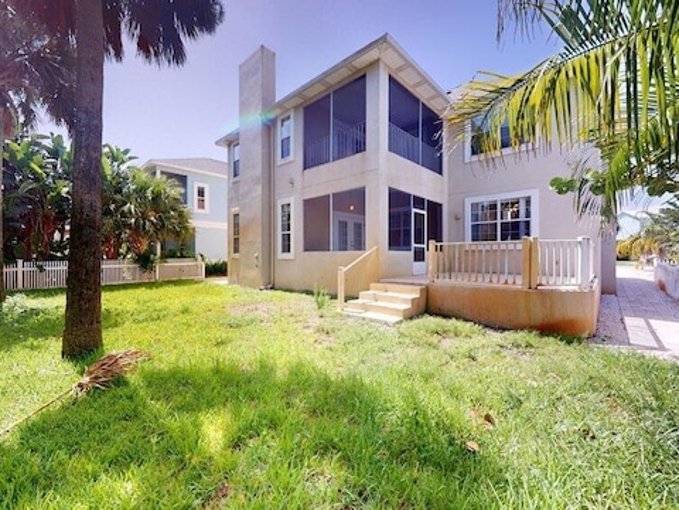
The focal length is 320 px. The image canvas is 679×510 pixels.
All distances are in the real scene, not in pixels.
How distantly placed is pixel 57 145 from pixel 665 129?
2037 cm

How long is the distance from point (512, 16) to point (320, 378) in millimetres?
3902

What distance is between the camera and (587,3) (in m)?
2.12

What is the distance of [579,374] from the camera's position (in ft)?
13.8

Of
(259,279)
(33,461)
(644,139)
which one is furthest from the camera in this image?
(259,279)

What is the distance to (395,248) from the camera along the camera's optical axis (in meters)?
10.2

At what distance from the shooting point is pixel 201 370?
4034 millimetres

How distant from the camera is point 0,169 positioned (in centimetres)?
821

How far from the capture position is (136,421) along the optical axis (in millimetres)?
2889

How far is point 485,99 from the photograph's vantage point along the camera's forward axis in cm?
342

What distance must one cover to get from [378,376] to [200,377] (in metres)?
2.23

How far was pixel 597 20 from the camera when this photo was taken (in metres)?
2.07

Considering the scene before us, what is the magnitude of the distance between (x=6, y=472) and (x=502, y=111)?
5184mm

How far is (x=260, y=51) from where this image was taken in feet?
38.7

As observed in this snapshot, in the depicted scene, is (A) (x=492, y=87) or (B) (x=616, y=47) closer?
(B) (x=616, y=47)

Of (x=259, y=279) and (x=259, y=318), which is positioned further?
(x=259, y=279)

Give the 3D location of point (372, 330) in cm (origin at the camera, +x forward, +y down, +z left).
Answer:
(631, 149, -62)

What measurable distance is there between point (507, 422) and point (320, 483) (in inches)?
73.7

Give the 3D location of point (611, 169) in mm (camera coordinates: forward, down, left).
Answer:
(3213, -824, -2597)

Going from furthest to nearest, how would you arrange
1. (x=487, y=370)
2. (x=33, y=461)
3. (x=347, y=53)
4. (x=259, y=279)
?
(x=259, y=279)
(x=347, y=53)
(x=487, y=370)
(x=33, y=461)

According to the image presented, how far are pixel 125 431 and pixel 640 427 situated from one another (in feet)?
14.7

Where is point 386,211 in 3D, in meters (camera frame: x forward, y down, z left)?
(9.32, -1.26, -1.33)
